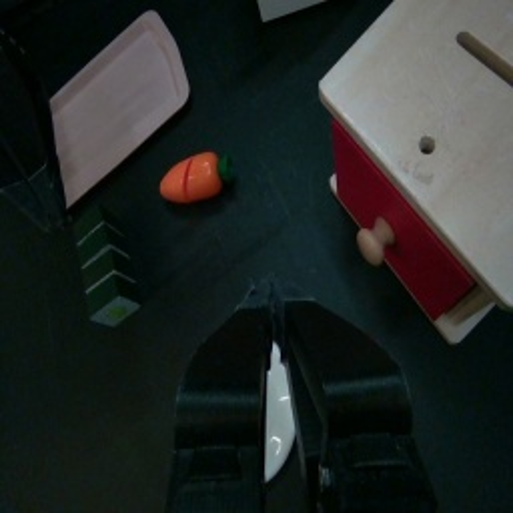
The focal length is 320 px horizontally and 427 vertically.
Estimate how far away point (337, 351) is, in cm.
8.2
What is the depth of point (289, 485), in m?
0.25
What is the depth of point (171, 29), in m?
0.46
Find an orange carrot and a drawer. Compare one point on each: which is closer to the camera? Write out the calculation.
Orange carrot: at (193, 177), depth ≈ 33.2 cm
Drawer: at (431, 141), depth ≈ 18.3 cm
Comparison: 18.3 < 33.2
Closer: drawer
